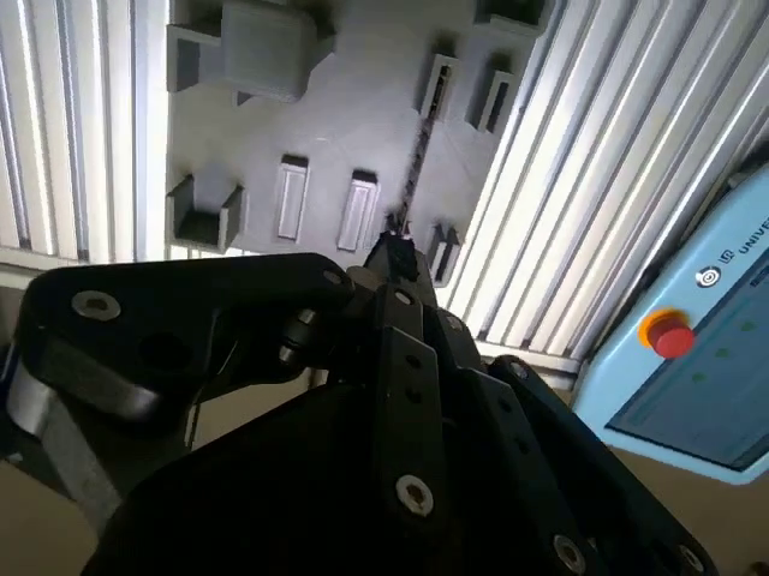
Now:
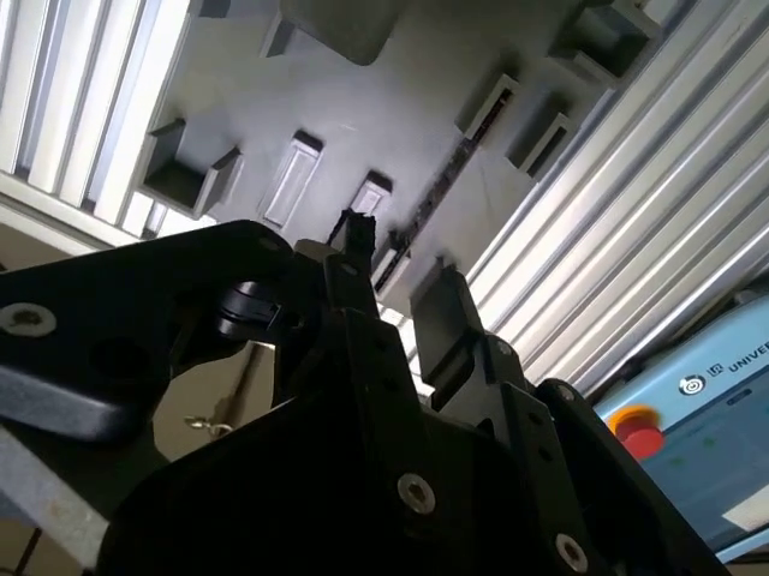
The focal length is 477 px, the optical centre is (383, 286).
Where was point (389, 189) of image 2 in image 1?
[374, 180]
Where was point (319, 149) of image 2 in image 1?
[305, 165]
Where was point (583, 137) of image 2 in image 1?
[533, 80]
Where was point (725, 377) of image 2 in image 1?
[738, 261]
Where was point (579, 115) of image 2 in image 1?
[521, 65]
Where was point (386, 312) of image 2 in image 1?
hidden
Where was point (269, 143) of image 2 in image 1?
[264, 173]
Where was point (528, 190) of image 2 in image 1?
[496, 143]
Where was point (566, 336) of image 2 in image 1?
[578, 263]
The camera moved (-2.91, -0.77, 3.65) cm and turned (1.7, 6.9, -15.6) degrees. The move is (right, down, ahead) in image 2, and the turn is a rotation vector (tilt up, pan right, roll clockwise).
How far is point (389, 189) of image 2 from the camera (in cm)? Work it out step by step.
Same point in image 1: (374, 180)
Lens distortion: small
With the camera's turn undone = (374, 180) rotated by (-1.7, -6.9, 15.6) degrees = (344, 188)
Disparity in x = 344 - 389 = -45 px
Pixels from centre = 344 - 383 = -39 px
Depth = (focal length * move right - pixels from centre * move ahead) / disparity = (477 * (-2.91) - (-39) * 3.65) / (-45) = (-1388.07 - (-142.35)) / (-45) = -1245.72 / (-45) = 27.7 cm
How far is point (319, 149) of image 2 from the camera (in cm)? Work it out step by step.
Same point in image 1: (305, 165)
Lens distortion: small
With the camera's turn undone = (305, 165) rotated by (-1.7, -6.9, 15.6) degrees = (281, 153)
Disparity in x = 281 - 319 = -38 px
Pixels from centre = 281 - 383 = -102 px
Depth = (focal length * move right - pixels from centre * move ahead) / disparity = (477 * (-2.91) - (-102) * 3.65) / (-38) = (-1388.07 - (-372.3)) / (-38) = -1015.77 / (-38) = 26.7 cm
